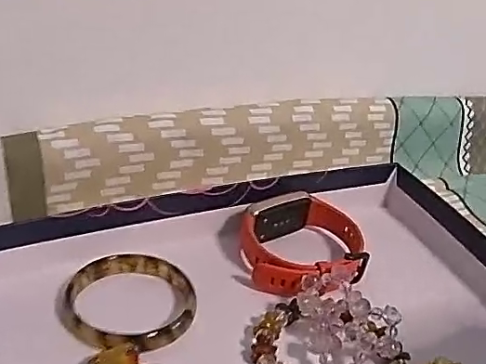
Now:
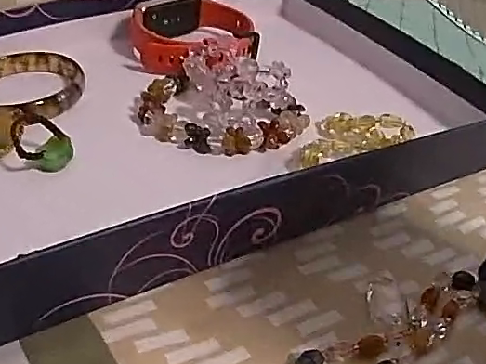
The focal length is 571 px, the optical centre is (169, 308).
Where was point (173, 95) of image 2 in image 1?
[284, 328]
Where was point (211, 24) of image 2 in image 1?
[319, 224]
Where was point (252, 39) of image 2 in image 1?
[362, 260]
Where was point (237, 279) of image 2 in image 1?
out of view
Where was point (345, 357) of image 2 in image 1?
out of view
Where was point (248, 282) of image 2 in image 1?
out of view
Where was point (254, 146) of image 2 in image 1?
out of view
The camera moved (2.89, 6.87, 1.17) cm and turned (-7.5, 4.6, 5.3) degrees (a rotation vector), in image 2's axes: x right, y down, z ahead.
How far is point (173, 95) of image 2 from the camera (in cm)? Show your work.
In image 1: (284, 328)
Lens distortion: too large to triangulate
Depth by eye ≈ 24.9 cm
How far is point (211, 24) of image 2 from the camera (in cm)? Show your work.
In image 1: (319, 224)
Lens distortion: too large to triangulate
Depth by eye ≈ 30.1 cm
